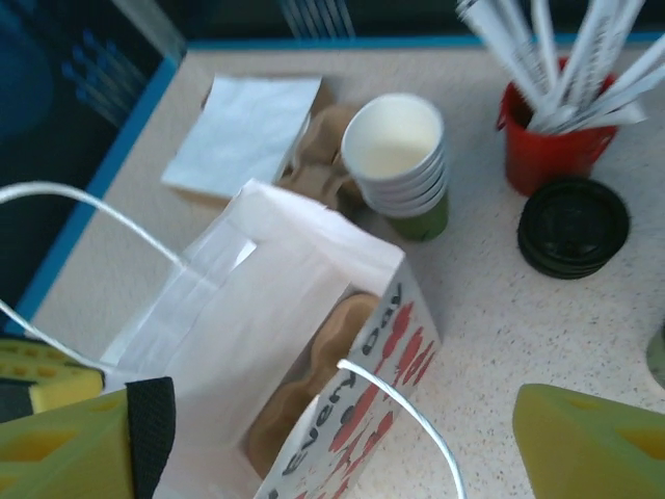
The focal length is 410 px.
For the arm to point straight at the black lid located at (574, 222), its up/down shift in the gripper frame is 7.3 centimeters down.
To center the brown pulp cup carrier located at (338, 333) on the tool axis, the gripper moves 0.2 centimeters right and 19.2 centimeters down.
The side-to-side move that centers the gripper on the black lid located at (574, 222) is 22.8 centimeters right.
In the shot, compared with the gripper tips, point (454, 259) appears higher.
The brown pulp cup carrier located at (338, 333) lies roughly 33.9 centimeters from the fingertips.
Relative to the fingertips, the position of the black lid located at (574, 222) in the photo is higher.
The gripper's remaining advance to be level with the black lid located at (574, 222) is 29.5 centimeters.
